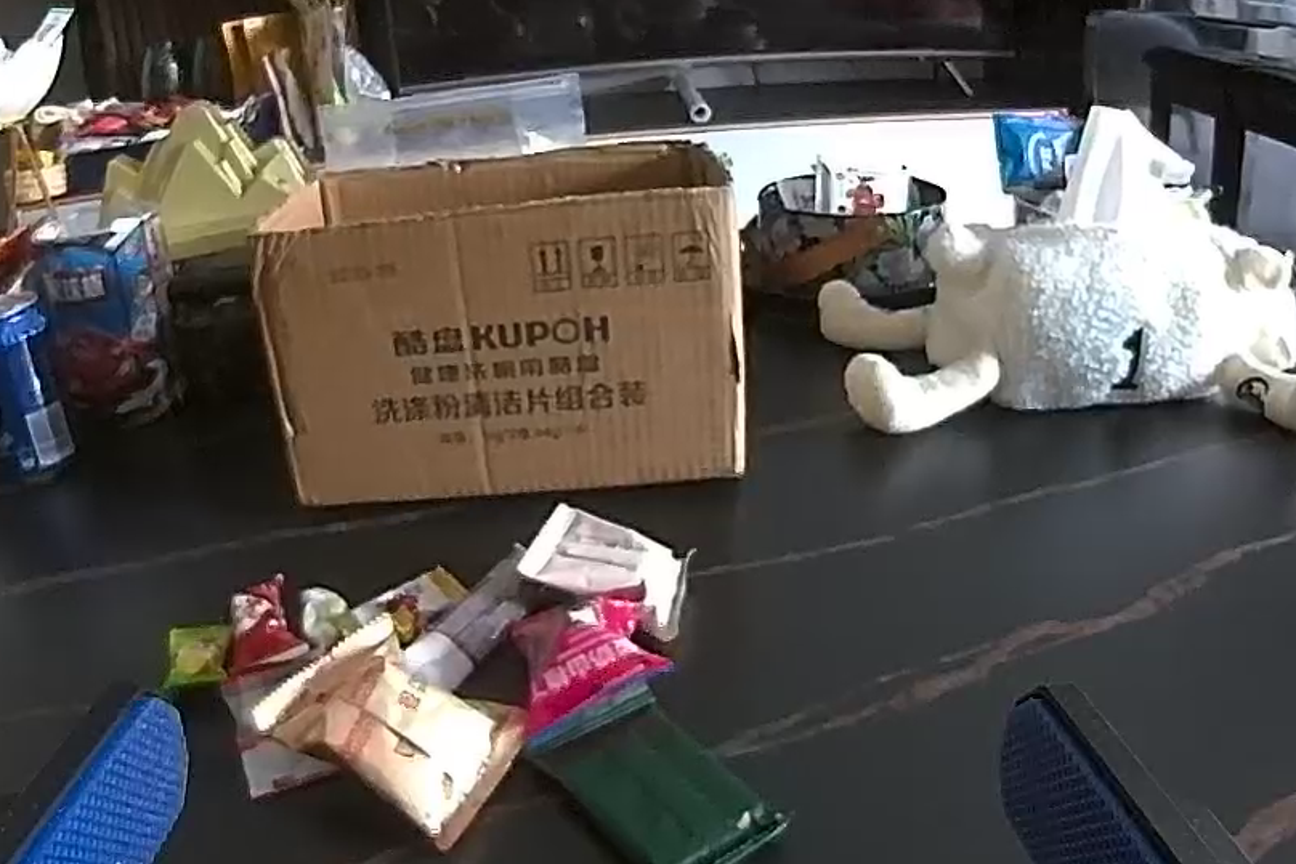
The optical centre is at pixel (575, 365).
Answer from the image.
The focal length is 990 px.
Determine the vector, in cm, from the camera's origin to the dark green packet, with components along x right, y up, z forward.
[2.2, -13.4, 30.3]

